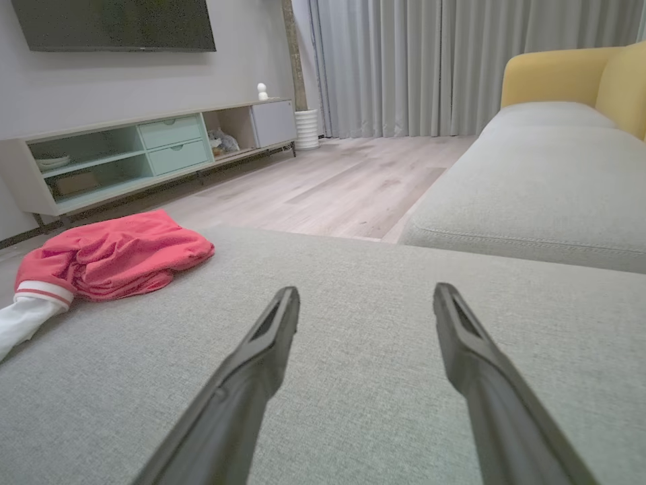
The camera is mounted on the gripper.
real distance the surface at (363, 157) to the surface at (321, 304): 2.73 metres
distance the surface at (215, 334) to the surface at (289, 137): 3.03 metres
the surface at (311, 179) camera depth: 2.39 metres
